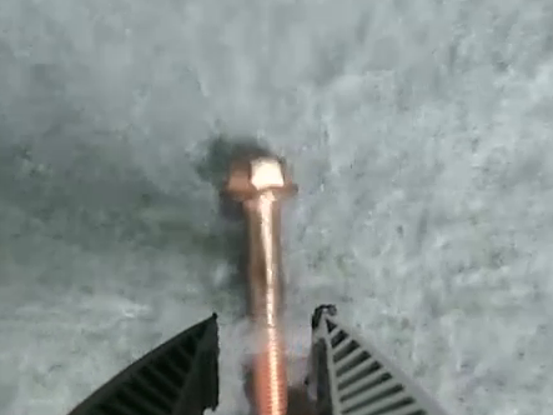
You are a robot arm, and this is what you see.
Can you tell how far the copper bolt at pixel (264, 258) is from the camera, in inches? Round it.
Around 6 in

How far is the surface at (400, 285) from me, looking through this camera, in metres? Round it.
Around 0.16 m

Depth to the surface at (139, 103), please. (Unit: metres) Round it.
Around 0.16 m

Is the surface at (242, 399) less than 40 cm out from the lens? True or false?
True

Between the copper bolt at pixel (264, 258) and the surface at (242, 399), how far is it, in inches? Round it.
Around 2 in

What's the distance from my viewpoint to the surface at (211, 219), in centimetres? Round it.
Around 16 cm

